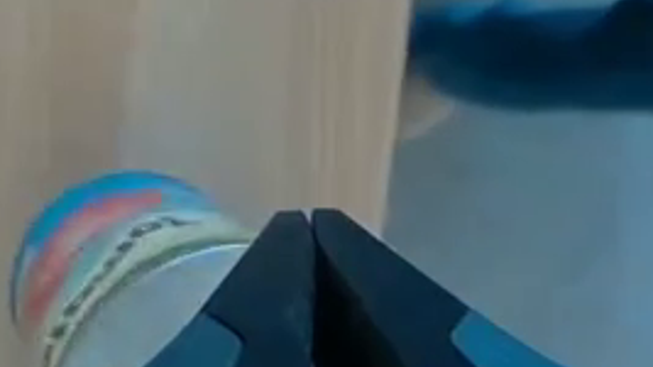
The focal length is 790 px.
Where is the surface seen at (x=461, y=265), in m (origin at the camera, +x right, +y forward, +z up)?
(0.227, 1.442, -0.139)

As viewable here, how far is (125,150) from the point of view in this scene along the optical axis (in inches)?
8.84

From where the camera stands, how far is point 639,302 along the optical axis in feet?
5.361

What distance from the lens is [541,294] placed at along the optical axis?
1.529 meters

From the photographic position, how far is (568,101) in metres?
1.146

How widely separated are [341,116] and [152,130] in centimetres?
6.1

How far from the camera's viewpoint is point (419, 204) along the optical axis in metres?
1.383

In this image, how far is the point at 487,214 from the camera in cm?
144.9

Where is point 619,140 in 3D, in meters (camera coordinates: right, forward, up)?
(0.540, 1.553, 0.084)

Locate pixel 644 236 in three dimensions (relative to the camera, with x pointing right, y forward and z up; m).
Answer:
(0.598, 1.612, -0.095)

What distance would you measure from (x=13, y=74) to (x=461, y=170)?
1.241m

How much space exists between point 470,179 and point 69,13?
1251 millimetres

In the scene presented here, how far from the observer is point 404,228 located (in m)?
1.379

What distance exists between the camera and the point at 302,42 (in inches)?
9.60

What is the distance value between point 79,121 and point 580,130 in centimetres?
140.0

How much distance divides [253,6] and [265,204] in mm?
61

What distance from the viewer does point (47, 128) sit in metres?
0.214
